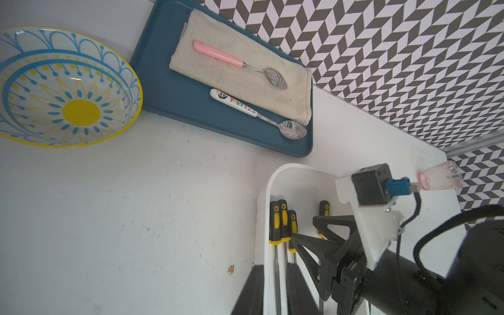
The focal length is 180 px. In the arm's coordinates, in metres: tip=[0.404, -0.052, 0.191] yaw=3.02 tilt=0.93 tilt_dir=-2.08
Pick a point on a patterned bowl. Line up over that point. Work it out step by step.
Patterned bowl: at (71, 89)
Spot straight below the gripper: (204, 248)
Error right in the image ≈ -0.187 m
Error up in the image ≈ 0.180 m
Image right, in the arm's axes = (cos(yaw), sin(yaw)) = (cos(3.02), sin(3.02)) = (-0.993, 0.121)
Image up, in the arm's axes = (-sin(yaw), cos(yaw)) = (-0.121, -0.993)
Move = error right × image right + error up × image up = -0.187 × (-0.993, 0.121) + 0.180 × (-0.121, -0.993) = (0.164, -0.201) m
Target = tip + move = (0.404, -0.052) + (0.164, -0.201) = (0.568, -0.253) m
Distance to move = √(0.164² + (-0.201)²) = 0.259 m
Lined up already (within 0.02 m)? 0.259 ≥ 0.02, so no
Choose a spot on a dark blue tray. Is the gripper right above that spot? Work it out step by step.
Dark blue tray: at (177, 97)
Spot straight below the gripper: (204, 248)
Error right in the image ≈ -0.068 m
Error up in the image ≈ 0.214 m
Image right, in the arm's axes = (cos(yaw), sin(yaw)) = (cos(3.02), sin(3.02)) = (-0.993, 0.121)
Image up, in the arm's axes = (-sin(yaw), cos(yaw)) = (-0.121, -0.993)
Move = error right × image right + error up × image up = -0.068 × (-0.993, 0.121) + 0.214 × (-0.121, -0.993) = (0.042, -0.221) m
Target = tip + move = (0.404, -0.052) + (0.042, -0.221) = (0.446, -0.273) m
Distance to move = √(0.042² + (-0.221)²) = 0.225 m
Lined up (within 0.02 m)? 0.225 ≥ 0.02, so no
